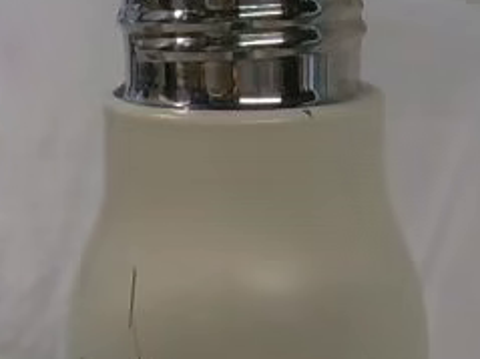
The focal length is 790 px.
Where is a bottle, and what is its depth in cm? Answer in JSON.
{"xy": [252, 333], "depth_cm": 11.8}
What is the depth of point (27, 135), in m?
0.624
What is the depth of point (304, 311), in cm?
11.8
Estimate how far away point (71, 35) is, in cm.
59.2
